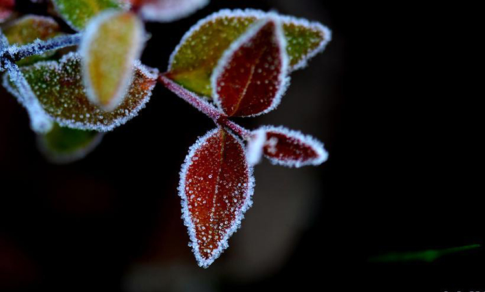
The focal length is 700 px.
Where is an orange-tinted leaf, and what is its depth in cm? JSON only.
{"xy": [74, 98], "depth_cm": 12.5}
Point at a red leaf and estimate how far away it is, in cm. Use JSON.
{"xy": [215, 192], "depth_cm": 11.9}
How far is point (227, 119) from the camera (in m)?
0.12
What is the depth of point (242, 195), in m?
0.12
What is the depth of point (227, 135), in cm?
12.1
